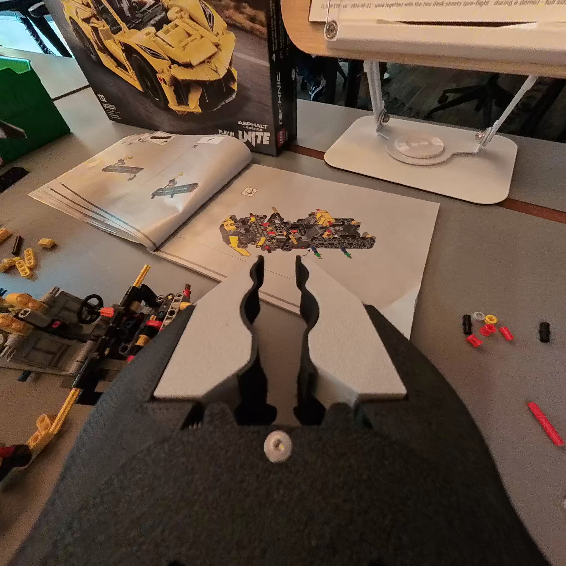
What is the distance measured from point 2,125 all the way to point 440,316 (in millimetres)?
383

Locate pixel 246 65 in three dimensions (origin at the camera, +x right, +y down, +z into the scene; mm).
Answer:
(-43, -259, 282)

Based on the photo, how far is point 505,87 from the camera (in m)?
1.705

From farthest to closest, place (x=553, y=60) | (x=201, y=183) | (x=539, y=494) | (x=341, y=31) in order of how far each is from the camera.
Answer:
(x=201, y=183) → (x=341, y=31) → (x=553, y=60) → (x=539, y=494)

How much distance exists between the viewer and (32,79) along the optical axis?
0.387 m

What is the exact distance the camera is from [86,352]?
0.176 metres

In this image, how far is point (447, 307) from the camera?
0.202m

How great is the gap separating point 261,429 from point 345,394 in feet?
0.081

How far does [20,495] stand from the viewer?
0.151 meters

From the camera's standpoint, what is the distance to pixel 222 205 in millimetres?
296

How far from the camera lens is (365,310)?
0.092 m

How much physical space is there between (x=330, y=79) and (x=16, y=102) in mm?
1892

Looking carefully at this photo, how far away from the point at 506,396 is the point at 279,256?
8.08 inches

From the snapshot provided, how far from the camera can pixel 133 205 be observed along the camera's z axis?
300 mm

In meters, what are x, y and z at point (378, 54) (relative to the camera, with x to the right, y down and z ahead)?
(0.088, -0.211, 0.219)

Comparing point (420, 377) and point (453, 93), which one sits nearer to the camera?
point (420, 377)

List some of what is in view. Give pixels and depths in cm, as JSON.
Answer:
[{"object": "chassis", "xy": [92, 324], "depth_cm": 17.8}]
